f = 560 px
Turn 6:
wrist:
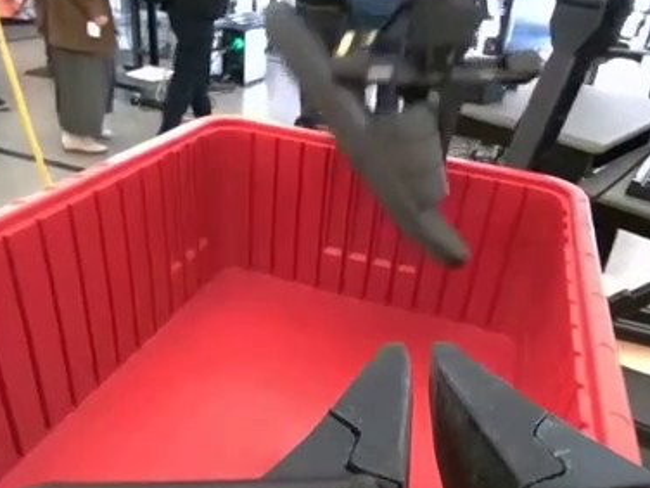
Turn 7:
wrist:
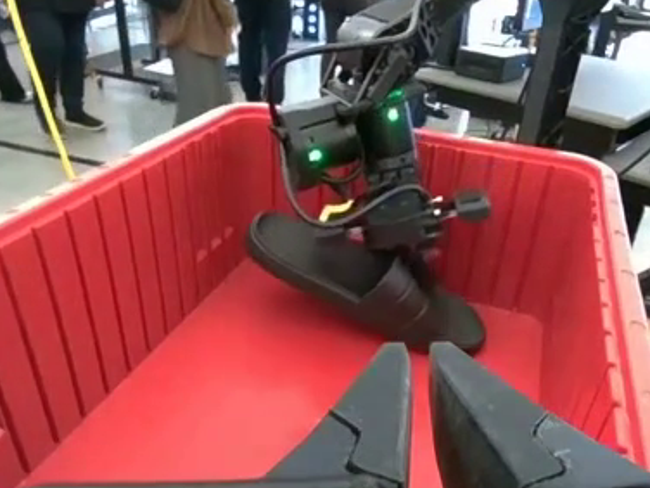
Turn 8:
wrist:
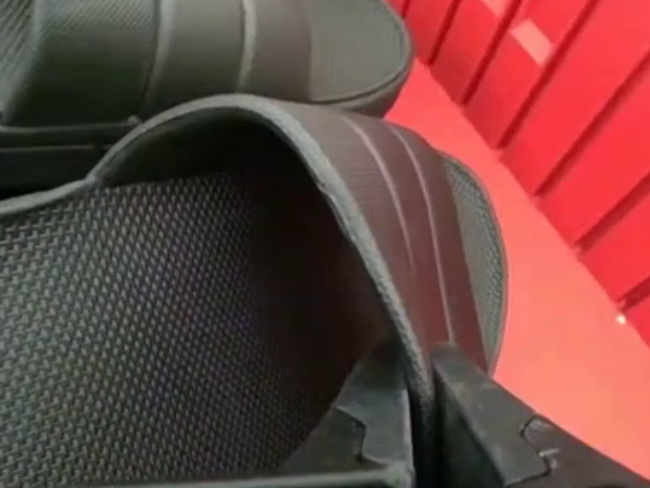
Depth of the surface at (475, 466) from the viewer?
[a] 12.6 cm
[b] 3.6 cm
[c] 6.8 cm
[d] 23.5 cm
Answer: [c]
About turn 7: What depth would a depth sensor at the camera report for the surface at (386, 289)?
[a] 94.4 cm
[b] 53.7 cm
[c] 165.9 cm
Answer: [b]
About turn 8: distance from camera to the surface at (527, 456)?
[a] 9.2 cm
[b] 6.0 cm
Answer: [b]
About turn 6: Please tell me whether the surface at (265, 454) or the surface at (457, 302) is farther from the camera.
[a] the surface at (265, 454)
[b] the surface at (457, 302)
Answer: [b]
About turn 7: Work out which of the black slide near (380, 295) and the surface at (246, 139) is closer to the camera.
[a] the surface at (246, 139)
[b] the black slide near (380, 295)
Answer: [b]
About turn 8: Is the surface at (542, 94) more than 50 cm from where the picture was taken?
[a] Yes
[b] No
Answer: [b]
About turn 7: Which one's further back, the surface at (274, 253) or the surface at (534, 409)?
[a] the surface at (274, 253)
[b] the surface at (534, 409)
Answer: [a]
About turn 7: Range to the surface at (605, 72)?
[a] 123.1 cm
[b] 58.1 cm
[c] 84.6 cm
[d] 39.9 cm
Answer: [a]
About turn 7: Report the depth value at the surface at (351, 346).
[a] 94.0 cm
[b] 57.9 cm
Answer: [b]
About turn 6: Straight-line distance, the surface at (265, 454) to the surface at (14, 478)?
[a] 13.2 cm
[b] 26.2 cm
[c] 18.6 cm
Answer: [c]
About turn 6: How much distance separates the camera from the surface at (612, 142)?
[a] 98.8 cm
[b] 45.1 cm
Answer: [a]
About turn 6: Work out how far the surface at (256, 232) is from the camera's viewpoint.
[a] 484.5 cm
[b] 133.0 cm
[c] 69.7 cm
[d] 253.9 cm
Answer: [c]
